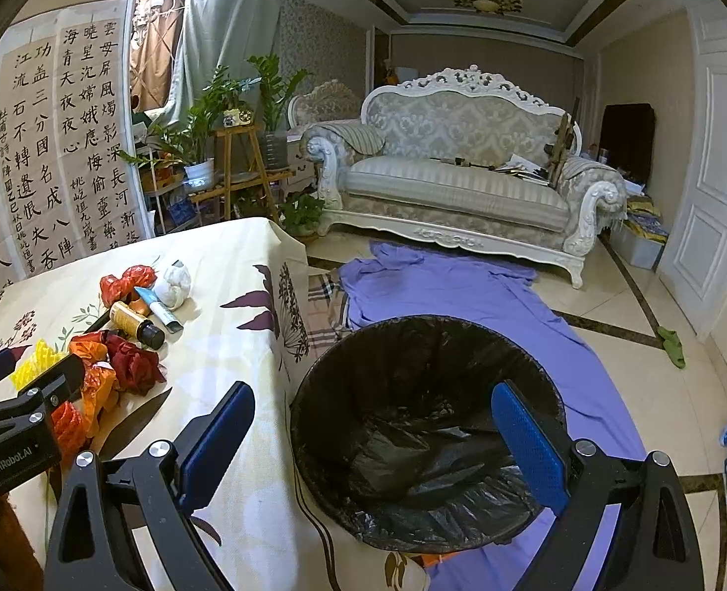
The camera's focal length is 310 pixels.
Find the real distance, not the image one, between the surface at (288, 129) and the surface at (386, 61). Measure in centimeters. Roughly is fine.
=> approx. 293 centimeters
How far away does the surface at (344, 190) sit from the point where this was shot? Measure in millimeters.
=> approx. 1711 millimeters
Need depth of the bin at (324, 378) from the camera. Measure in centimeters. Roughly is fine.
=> approx. 32 centimeters
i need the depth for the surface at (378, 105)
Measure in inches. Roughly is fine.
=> approx. 79 inches
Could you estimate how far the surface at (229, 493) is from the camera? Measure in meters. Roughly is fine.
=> approx. 0.13 meters
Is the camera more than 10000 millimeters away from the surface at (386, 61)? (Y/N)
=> N
